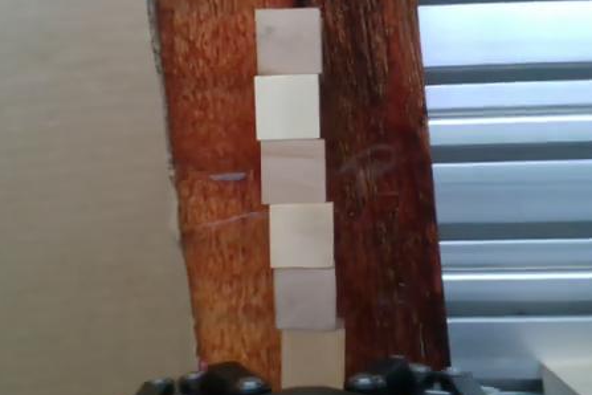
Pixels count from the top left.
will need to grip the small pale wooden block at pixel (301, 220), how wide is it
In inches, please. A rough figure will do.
Approx. 1 inch
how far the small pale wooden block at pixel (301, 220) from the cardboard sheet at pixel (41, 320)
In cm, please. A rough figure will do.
Approx. 14 centimetres
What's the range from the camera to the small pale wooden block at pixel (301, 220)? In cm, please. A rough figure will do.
Approx. 27 centimetres
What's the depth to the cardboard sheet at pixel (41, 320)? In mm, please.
Approx. 299 millimetres
